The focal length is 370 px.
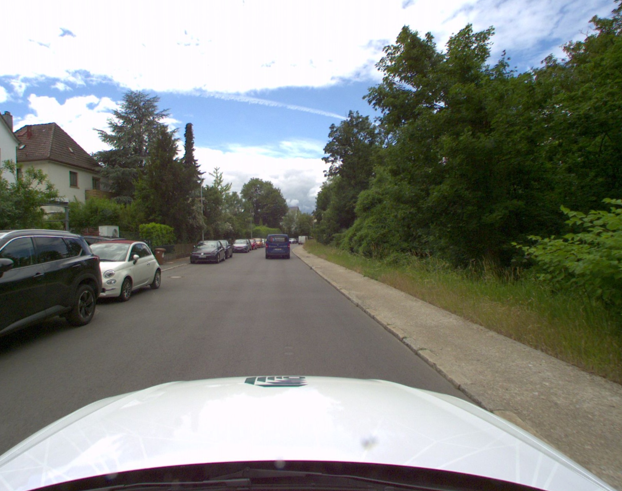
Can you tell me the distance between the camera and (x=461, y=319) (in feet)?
21.9

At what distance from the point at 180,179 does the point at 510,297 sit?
22.8 metres

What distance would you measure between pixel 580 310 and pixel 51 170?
36886 mm

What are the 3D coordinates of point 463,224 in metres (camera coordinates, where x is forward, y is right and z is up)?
(15.06, 5.76, 0.83)

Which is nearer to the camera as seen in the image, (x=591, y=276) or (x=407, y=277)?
(x=591, y=276)

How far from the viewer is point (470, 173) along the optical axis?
14.2 meters

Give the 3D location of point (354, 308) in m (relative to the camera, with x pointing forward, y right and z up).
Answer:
(8.24, 0.88, -1.35)

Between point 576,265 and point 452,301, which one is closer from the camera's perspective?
point 576,265

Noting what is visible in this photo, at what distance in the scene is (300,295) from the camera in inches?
399

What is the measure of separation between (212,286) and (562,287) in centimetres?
916

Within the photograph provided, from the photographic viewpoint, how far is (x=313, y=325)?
6579mm

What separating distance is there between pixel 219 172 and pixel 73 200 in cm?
3680

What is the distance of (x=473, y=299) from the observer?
7478mm

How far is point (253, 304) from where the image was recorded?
28.5 ft

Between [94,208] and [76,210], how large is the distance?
2.38 metres

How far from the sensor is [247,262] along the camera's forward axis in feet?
81.0

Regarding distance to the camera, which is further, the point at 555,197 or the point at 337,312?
the point at 555,197

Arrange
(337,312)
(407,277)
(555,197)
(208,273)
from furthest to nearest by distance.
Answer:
1. (555,197)
2. (208,273)
3. (407,277)
4. (337,312)

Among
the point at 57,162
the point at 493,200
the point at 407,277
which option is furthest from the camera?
the point at 57,162

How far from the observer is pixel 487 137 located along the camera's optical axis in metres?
11.9

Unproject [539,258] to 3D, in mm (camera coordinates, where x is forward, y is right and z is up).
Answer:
(5409, 3040, -164)

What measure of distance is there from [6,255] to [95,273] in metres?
1.61

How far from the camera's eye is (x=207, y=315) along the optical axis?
7.31 m
